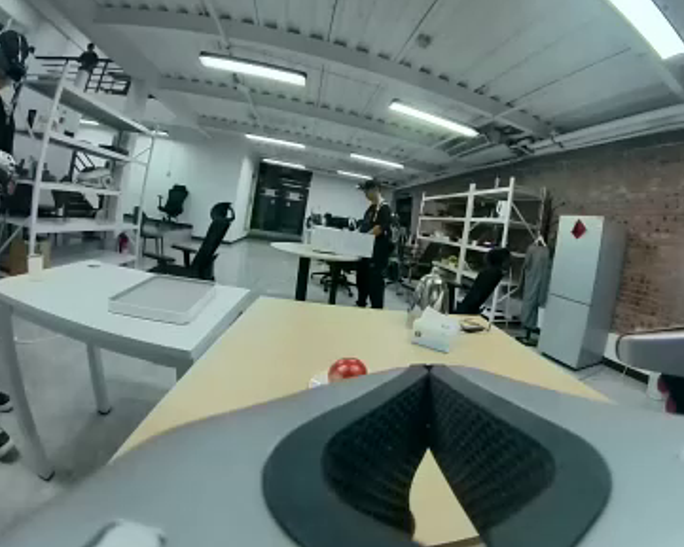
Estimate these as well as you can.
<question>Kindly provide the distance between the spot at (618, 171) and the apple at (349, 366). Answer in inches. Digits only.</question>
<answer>133.5</answer>
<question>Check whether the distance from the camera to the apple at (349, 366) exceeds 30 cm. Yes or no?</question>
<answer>Yes.</answer>
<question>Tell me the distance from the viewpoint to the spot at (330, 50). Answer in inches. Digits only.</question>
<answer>91.8</answer>
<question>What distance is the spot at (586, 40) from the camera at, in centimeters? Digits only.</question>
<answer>120.3</answer>
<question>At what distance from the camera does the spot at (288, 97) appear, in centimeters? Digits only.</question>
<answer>396.8</answer>
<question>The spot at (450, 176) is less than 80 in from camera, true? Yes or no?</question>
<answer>No.</answer>
